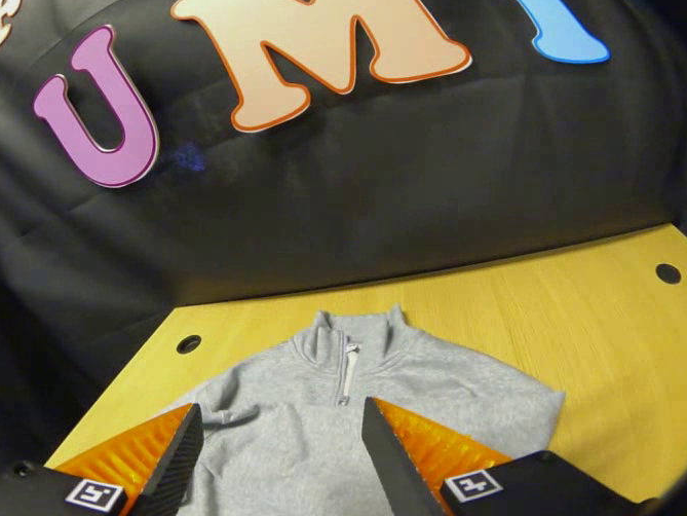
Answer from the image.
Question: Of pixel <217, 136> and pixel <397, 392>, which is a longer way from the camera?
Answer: pixel <217, 136>

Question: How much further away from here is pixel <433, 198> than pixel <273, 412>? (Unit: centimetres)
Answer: 13.4 centimeters

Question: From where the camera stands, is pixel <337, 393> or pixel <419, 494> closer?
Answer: pixel <419, 494>

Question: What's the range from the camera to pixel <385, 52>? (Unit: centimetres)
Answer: 37.6 centimeters

